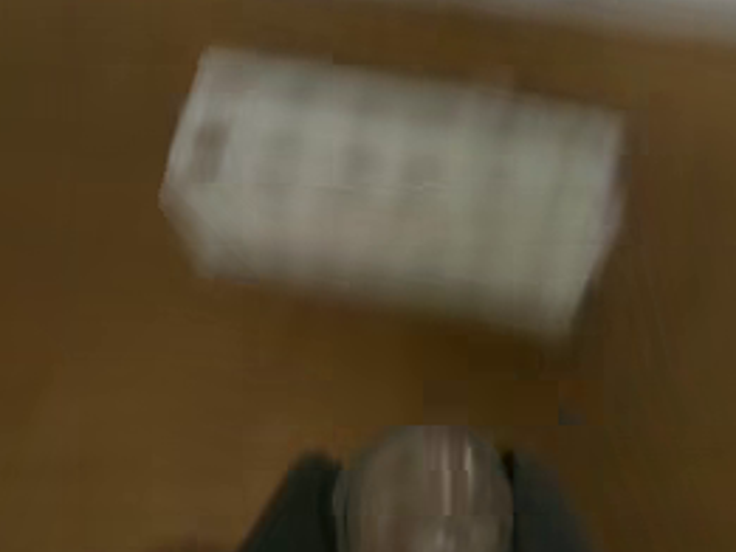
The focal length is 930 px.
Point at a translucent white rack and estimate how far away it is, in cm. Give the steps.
Position in the image: (382, 187)
Opposite edges: (173, 148), (617, 230)
Apparent size = sqrt((617 - 173)^2 + (230 - 148)^2) = 452 px
True size: about 18.5 cm
Distance from the camera = focal length * true size / apparent size = 930 * 18.5 / 452 = 38.1 cm
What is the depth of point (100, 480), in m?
0.408
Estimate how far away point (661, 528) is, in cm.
40.1
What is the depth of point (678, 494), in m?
0.407
